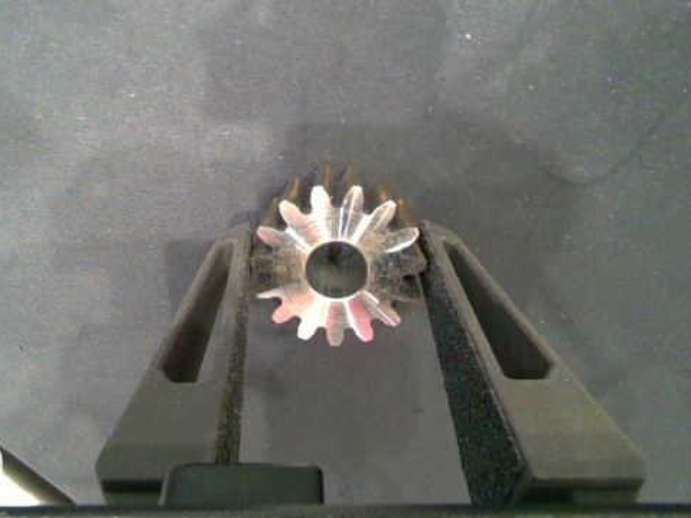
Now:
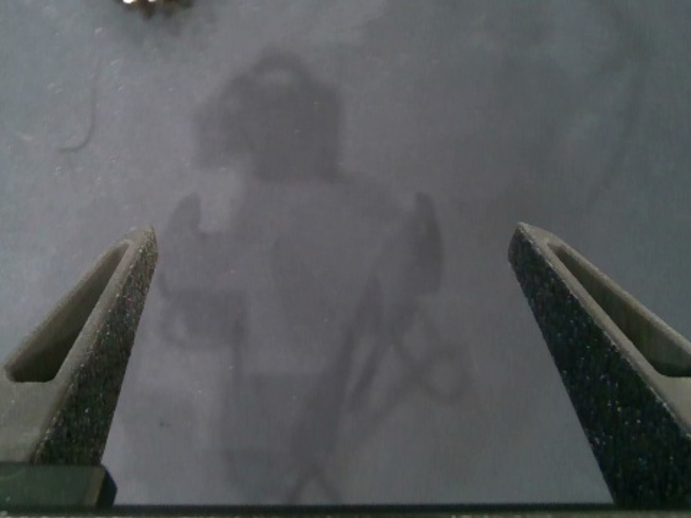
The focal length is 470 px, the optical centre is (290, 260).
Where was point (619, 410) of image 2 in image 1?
on the gripper
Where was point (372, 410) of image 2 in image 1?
out of view
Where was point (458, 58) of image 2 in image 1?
out of view
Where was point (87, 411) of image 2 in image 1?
on the gripper
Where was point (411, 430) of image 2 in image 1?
out of view
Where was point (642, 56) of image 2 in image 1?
out of view
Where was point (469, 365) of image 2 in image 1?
out of view
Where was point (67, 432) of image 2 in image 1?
on the gripper
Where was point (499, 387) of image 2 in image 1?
out of view
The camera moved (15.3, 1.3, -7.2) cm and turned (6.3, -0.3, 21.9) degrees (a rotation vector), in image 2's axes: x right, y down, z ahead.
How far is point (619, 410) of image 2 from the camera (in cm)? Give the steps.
Match in image 1: it moves with the camera, so can't triangulate
Estimated depth ~ 8.2 cm
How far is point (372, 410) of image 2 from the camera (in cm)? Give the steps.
Match in image 1: out of view, so can't triangulate
Estimated depth ~ 24.2 cm
